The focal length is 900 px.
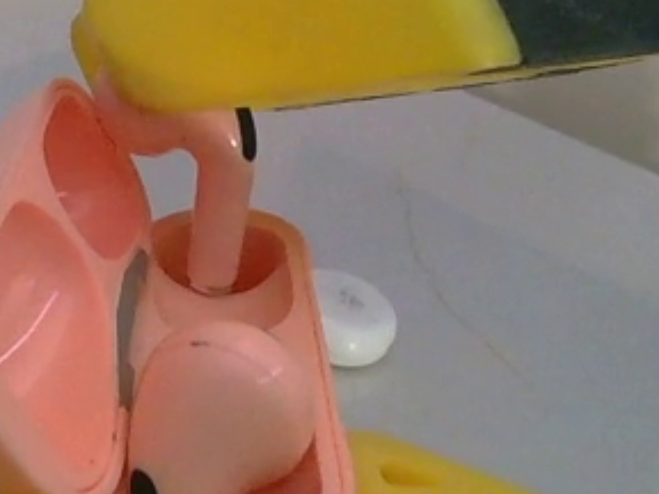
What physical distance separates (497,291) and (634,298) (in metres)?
0.085

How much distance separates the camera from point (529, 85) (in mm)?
741

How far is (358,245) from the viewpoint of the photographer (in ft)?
1.516

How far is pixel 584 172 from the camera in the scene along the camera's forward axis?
63.3 cm

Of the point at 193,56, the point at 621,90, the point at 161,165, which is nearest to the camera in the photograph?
the point at 193,56

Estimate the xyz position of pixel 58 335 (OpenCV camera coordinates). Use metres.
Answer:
(-0.023, 0.007, 0.074)

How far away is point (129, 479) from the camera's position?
0.072m

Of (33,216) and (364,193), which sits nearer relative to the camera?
(33,216)

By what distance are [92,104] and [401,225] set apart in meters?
0.402

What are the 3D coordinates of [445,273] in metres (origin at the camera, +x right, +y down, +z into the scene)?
(0.056, 0.012, 0.466)

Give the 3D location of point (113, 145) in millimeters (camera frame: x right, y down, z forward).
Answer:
(-25, -12, 101)

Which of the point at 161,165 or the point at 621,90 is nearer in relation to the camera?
the point at 161,165

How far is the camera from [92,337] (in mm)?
78

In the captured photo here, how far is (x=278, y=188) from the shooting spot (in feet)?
1.604

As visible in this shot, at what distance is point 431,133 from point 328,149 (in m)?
0.098

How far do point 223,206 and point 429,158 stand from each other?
0.487 metres

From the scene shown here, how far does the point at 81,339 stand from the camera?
0.250 ft

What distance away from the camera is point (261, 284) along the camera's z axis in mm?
102

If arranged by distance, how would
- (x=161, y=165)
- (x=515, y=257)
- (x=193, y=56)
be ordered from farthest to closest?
(x=515, y=257) > (x=161, y=165) > (x=193, y=56)

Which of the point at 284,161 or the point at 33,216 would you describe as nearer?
the point at 33,216

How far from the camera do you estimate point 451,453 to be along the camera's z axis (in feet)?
1.162

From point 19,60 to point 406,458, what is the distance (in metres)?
0.504
